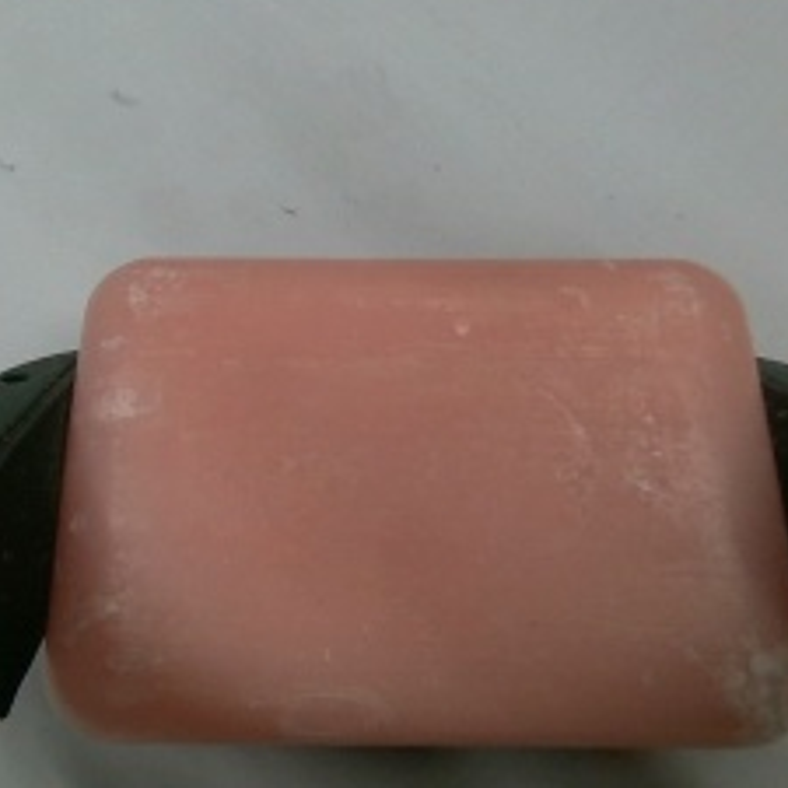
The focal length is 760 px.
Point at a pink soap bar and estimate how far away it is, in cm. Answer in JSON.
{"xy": [422, 534], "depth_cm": 7.6}
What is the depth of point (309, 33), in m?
0.139
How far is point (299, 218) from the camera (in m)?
0.125
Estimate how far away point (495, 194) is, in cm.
12.7
